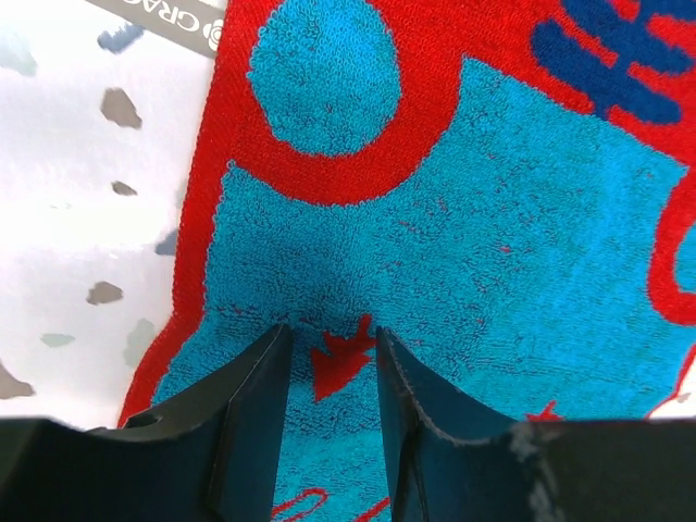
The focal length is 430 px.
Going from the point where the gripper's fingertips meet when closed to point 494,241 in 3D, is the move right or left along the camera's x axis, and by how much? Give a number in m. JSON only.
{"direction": "right", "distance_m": 0.057}

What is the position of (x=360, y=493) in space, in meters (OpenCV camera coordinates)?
(0.002, 0.099, 0.183)

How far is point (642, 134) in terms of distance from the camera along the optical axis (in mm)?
153

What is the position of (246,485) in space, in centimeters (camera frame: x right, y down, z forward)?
(-2.2, 4.4, 8.3)

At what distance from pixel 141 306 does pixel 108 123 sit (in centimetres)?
5.5

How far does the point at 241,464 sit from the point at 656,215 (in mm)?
178

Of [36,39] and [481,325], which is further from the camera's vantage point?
[481,325]

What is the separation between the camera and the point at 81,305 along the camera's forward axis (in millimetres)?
129

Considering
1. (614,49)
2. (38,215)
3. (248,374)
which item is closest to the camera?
(248,374)

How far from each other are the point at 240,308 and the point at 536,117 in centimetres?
11.5

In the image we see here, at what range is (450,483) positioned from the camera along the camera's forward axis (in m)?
0.05

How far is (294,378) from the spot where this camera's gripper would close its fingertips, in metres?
0.02

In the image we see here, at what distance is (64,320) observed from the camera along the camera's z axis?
0.13 m

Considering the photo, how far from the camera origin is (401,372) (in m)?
0.10

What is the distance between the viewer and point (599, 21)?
0.13 m

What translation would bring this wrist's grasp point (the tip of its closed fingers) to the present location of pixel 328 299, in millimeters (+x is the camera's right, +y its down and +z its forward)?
(-1, -13, -6)

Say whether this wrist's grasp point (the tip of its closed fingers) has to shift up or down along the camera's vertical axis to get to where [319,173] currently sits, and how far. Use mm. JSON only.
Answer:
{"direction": "up", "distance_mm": 52}

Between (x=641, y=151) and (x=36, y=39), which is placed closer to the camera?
(x=36, y=39)

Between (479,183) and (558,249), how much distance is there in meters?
0.05

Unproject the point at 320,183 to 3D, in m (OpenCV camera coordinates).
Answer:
(-0.010, -0.025, 0.128)

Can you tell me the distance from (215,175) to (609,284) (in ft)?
0.52

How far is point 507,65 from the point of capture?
13.1 centimetres

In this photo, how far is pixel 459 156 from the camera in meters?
0.14

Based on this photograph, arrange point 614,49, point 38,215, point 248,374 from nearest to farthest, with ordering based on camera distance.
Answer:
1. point 248,374
2. point 38,215
3. point 614,49

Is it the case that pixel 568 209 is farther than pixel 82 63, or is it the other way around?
pixel 568 209

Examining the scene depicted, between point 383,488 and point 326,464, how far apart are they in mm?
33

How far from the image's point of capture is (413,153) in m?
0.13
